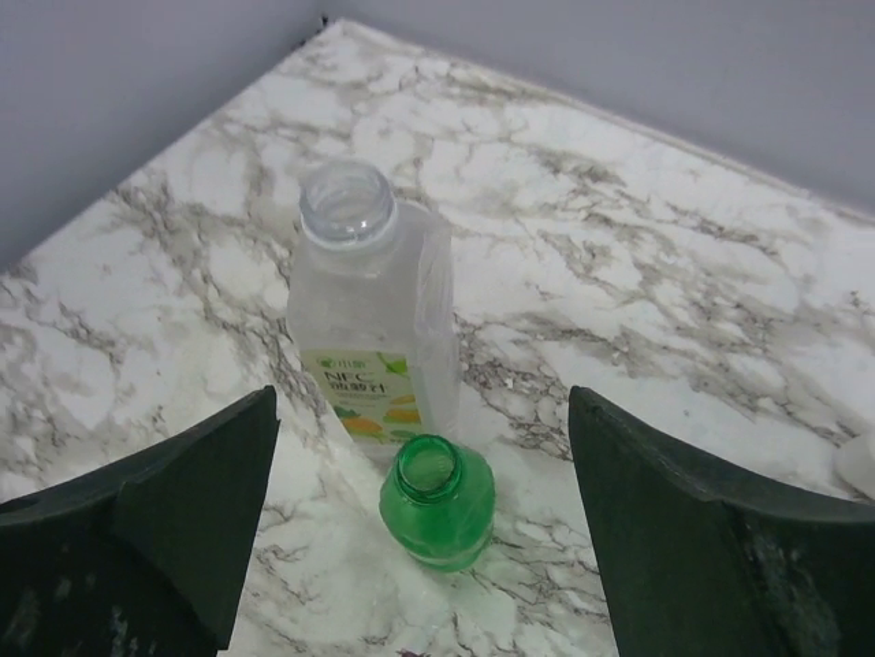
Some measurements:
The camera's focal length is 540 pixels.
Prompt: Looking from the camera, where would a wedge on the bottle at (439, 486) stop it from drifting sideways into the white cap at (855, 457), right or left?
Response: Right.

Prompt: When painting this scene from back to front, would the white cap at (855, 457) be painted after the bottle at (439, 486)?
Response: No.

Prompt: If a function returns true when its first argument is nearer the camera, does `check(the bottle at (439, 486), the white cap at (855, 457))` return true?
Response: Yes.

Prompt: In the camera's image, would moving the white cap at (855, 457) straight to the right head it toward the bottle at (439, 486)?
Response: No.

